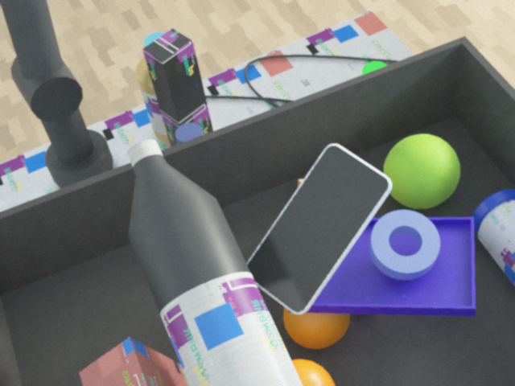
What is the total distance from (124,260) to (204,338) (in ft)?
0.924

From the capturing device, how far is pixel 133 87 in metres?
2.284

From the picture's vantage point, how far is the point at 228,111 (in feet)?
3.515

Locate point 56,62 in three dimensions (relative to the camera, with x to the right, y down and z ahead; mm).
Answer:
(-217, -142, 888)

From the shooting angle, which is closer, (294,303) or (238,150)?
(294,303)

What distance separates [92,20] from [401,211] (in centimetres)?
189.2

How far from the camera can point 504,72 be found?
215.3 centimetres

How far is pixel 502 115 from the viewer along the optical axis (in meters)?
0.900

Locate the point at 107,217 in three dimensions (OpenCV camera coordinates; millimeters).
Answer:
(-165, 27, 902)

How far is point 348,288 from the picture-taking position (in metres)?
0.794

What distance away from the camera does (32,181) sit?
1.033m

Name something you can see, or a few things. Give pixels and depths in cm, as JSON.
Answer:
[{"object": "phone", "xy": [318, 227], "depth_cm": 77.5}]

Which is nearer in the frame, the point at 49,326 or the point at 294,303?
the point at 294,303

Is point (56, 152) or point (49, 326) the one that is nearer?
point (49, 326)

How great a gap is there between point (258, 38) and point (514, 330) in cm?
165.7

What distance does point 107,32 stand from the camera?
2.450 m

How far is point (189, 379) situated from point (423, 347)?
259mm

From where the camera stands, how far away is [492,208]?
85.1 cm
